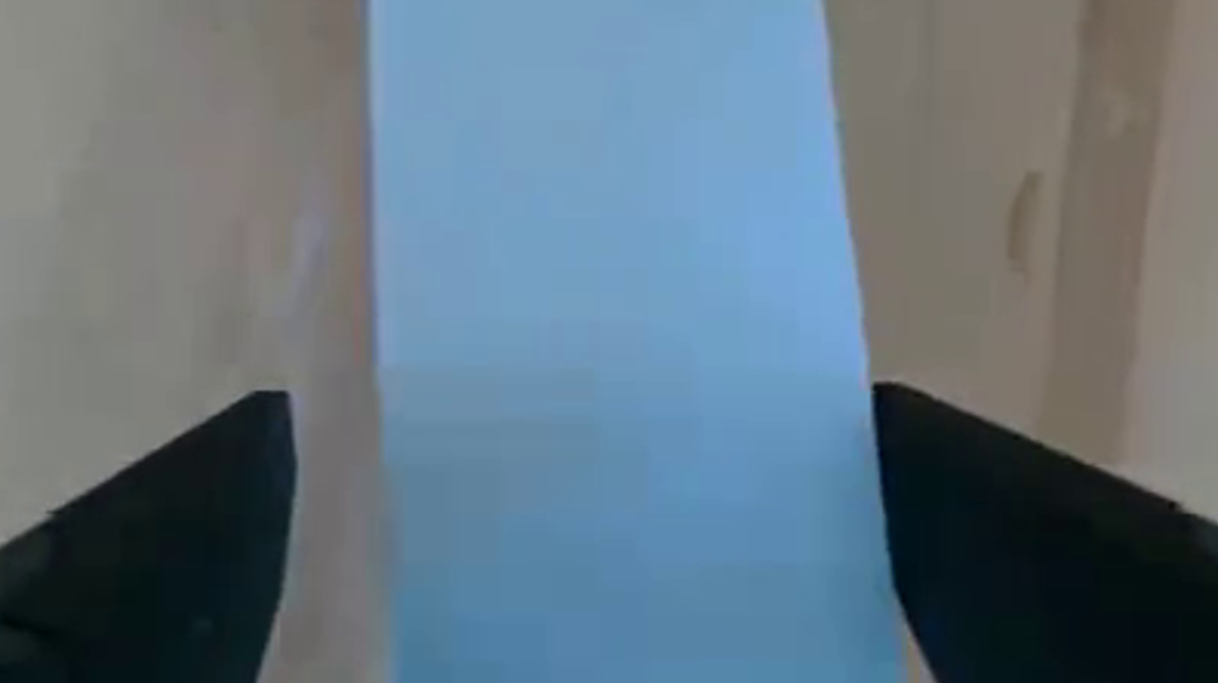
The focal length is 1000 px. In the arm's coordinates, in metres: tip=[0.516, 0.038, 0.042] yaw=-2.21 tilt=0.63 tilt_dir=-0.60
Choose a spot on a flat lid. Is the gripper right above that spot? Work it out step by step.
Flat lid: pixel (592, 189)
Where the gripper would land: (593, 452)
Gap right in the picture ~ 0.000 m
Gap up in the picture ~ 0.026 m
Picture right, in the arm's axes = (cos(yaw), sin(yaw)) = (cos(-2.21), sin(-2.21)) = (-0.597, -0.803)
Picture up, in the arm's axes = (-sin(yaw), cos(yaw)) = (0.803, -0.597)
Move = gap right * picture right + gap up * picture up = 0.000 * (-0.597, -0.803) + 0.026 * (0.803, -0.597) = (0.021, -0.016) m
Target = tip + move = (0.516, 0.038) + (0.021, -0.016) = (0.537, 0.022) m
Length of the move = sqrt(0.021**2 + (-0.016)**2) = 0.026 m
Lined up (within 0.02 m)? 0.026 >= 0.02, so no
